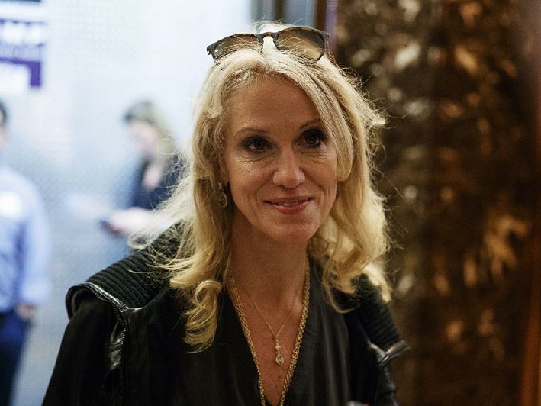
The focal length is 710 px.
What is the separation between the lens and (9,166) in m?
2.76

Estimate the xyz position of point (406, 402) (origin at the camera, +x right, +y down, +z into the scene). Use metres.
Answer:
(0.56, 0.82, 2.89)

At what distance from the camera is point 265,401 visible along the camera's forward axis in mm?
1501

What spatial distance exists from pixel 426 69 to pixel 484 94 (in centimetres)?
26

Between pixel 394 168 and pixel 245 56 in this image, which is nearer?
pixel 245 56

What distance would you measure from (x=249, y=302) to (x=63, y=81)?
1661mm

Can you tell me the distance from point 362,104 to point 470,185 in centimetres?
135

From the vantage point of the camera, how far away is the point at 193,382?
1453 mm

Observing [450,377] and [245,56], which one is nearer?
[245,56]

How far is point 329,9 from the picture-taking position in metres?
2.71

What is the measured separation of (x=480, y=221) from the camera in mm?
2872

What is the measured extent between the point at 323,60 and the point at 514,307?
1.81m

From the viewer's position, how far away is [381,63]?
9.09 feet

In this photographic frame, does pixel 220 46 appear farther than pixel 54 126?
No

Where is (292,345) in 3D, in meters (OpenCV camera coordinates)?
(0.05, 0.32, 1.59)

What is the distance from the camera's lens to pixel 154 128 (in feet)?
9.81

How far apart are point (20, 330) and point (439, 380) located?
5.50 ft

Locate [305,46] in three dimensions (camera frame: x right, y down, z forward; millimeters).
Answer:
(75, -335, 1518)

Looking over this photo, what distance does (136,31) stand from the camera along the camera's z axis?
117 inches

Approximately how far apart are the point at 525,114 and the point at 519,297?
2.47 feet

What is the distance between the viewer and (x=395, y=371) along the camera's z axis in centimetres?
287
